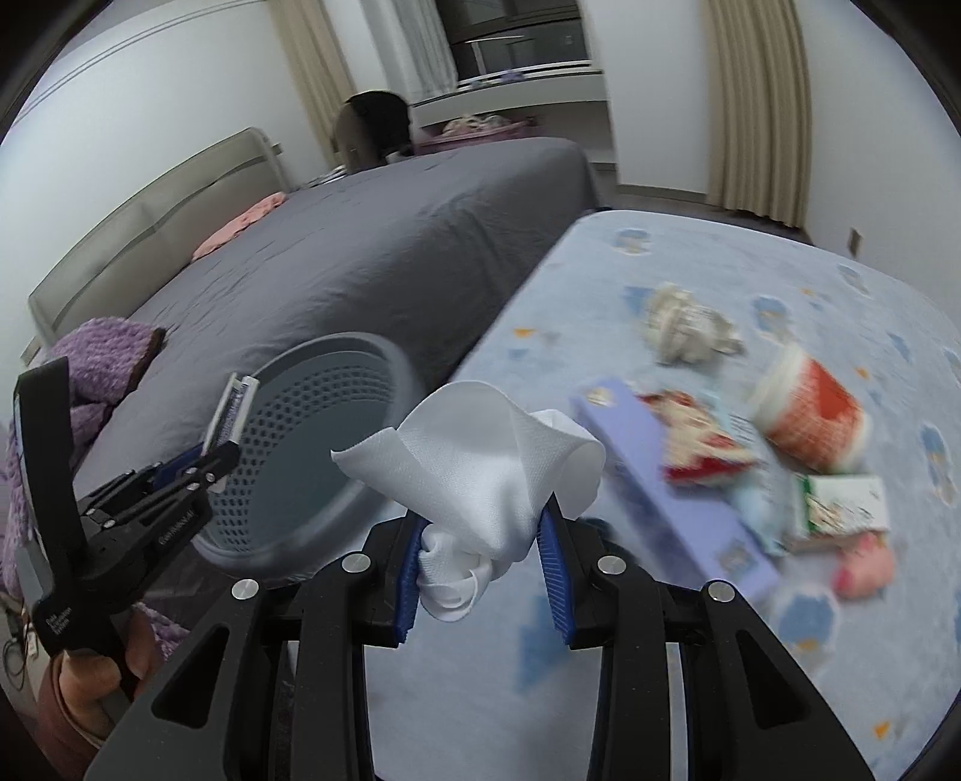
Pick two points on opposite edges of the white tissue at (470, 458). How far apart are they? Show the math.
Physical size ≈ 5.5 cm
Edge pixels: (431, 394), (528, 550)
Apparent size = sqrt((528 - 431)^2 + (550 - 394)^2) = 184 px
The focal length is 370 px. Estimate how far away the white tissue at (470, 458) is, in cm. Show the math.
Distance = focal length * physical size / apparent size = 370 * 5.5 / 184 = 11.1 cm
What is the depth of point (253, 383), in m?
0.24
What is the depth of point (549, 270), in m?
0.40
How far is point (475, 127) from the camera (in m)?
1.89
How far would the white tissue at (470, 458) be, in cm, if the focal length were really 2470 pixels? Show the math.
Distance = focal length * physical size / apparent size = 2470 * 5.5 / 184 = 73.8 cm
